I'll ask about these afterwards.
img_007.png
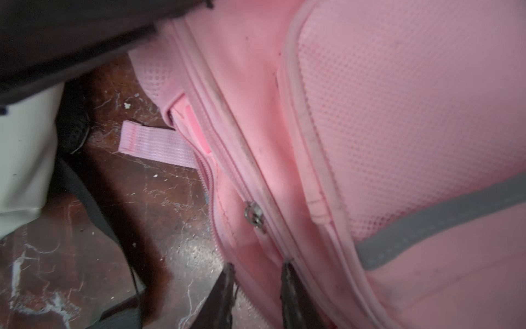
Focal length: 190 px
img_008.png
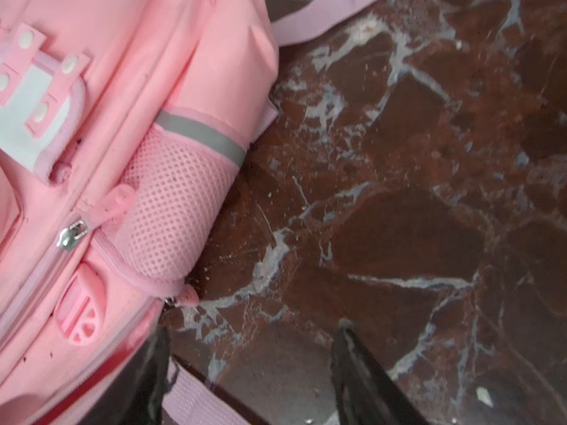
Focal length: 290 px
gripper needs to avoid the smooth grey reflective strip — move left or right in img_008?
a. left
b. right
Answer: b.
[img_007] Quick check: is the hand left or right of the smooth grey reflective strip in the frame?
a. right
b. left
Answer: b.
